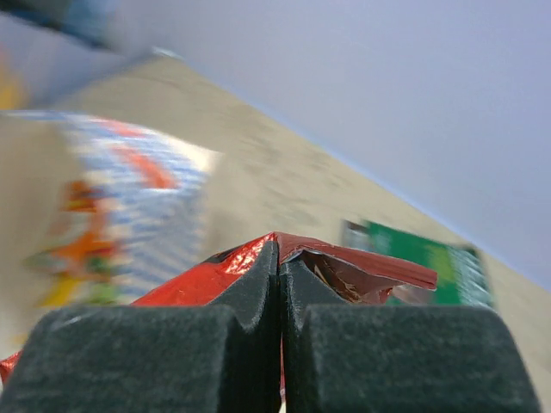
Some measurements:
The camera depth at the spot at [440, 105] is 60.0 cm.
Comparing the spot at [525, 129] and the spot at [31, 374], the more distant object is the spot at [525, 129].
Depth comparison of the spot at [279, 20] and the spot at [517, 358]: the farther is the spot at [279, 20].
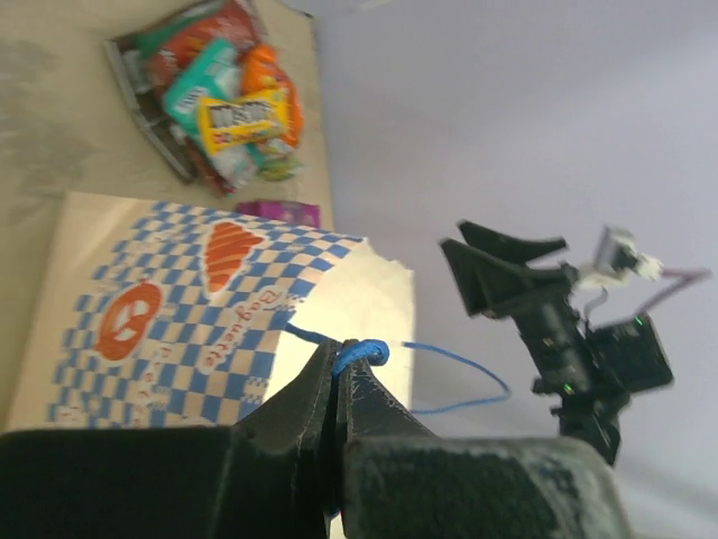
The camera depth at the spot at [343, 401] is 8.9 cm.
Comparing the spot at [634, 377] and the spot at [417, 383], the more distant object is the spot at [417, 383].
Depth comparison of the spot at [677, 447] and the spot at [107, 111]: the farther is the spot at [677, 447].
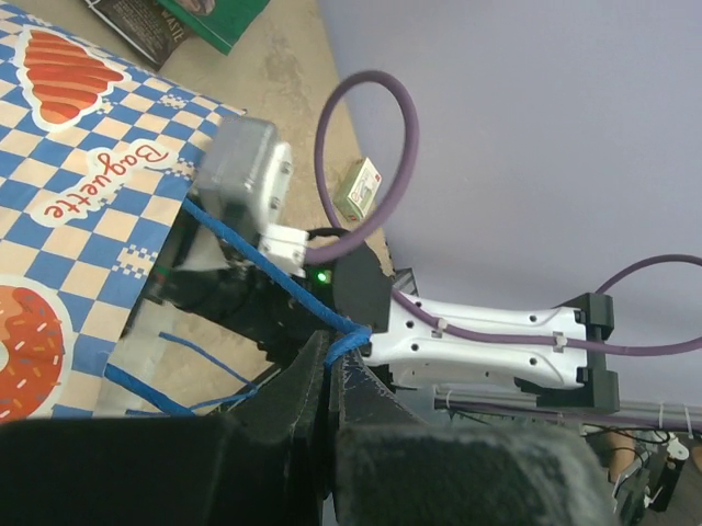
The camera depth at the spot at [132, 465] is 3.0 cm.
Comparing the spot at [359, 286] and the spot at [408, 50], the more distant object is the spot at [408, 50].
Depth comparison of the spot at [337, 44] and the spot at [368, 362]: the farther is the spot at [337, 44].
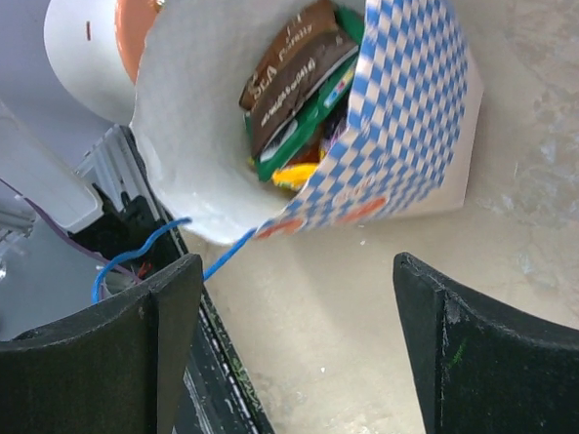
The camera depth at the spot at [497, 428] is 7.3 cm.
Comparing the spot at [346, 271] and the spot at [404, 303], the more distant object is the spot at [346, 271].
Depth comparison of the spot at [134, 302] and the spot at [481, 54]: the farther is the spot at [481, 54].
